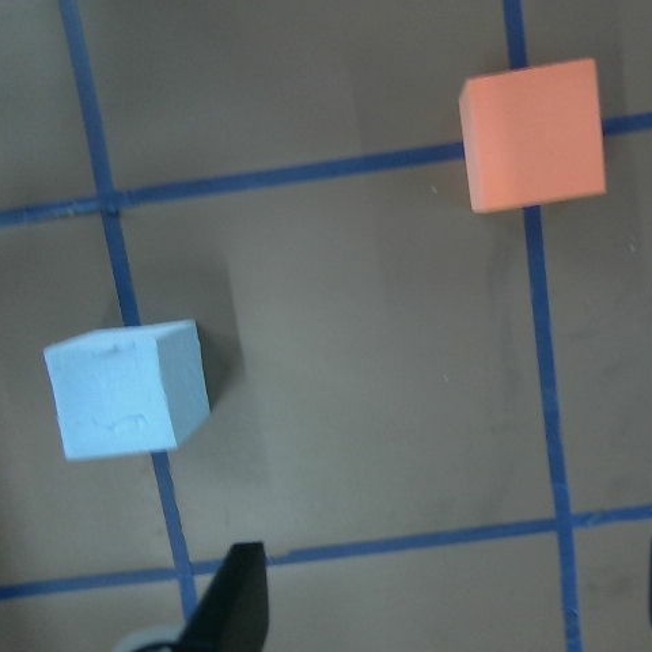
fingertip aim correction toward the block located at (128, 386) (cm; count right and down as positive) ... [-17, +0]
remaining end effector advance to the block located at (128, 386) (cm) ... 19
